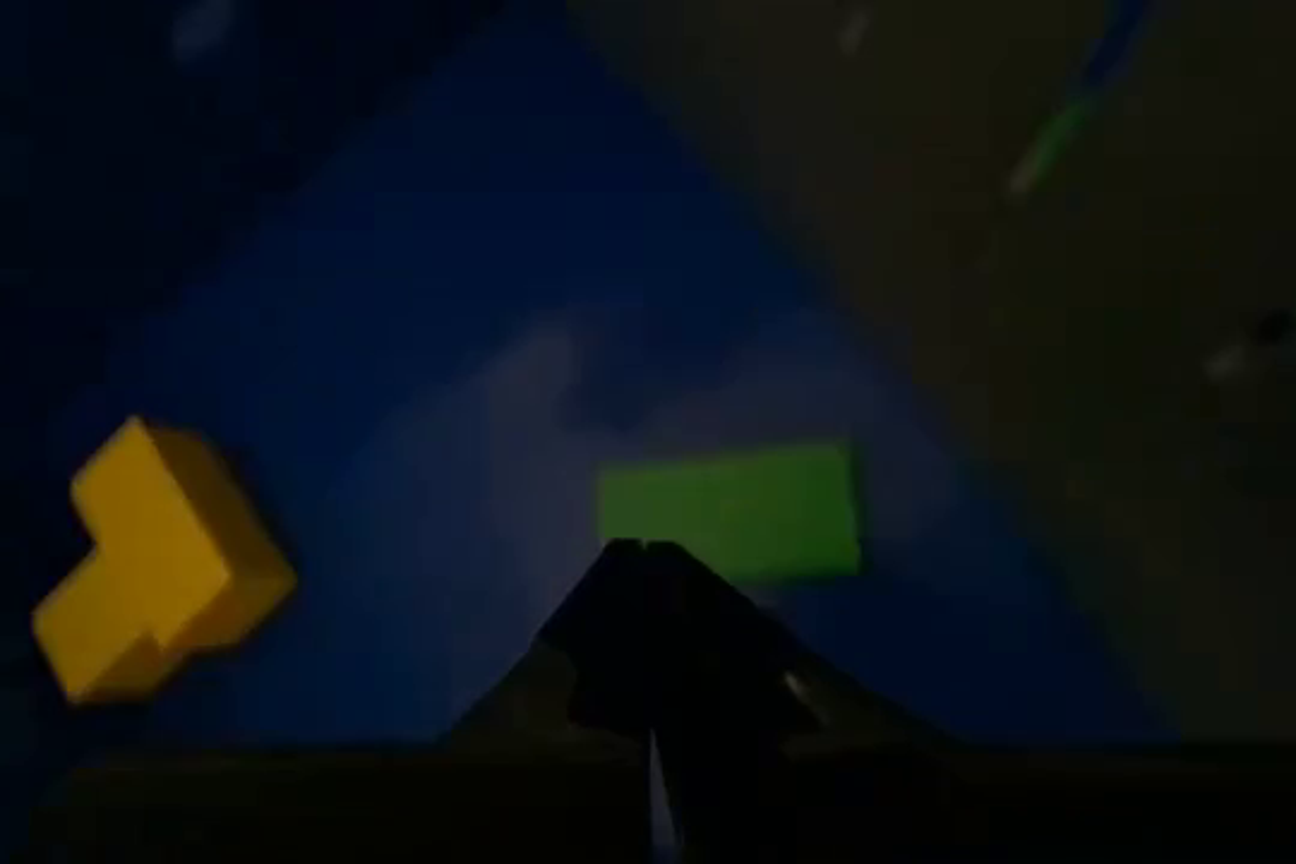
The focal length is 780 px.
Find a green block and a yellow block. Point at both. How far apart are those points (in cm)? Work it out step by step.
Green block: at (730, 510), depth: about 18.2 cm
Yellow block: at (159, 565), depth: about 20.5 cm
Gap in the image plane: about 14.7 cm
Depth gap = 20.5 - 18.2 = 2.3 cm
Straight-line distance = sqrt(gap in the image plane^2 + depth gap^2) = sqrt(14.7^2 + 2.3^2) = 14.9 cm
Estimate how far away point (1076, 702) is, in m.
0.167
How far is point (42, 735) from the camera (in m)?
0.202
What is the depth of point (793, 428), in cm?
19.6
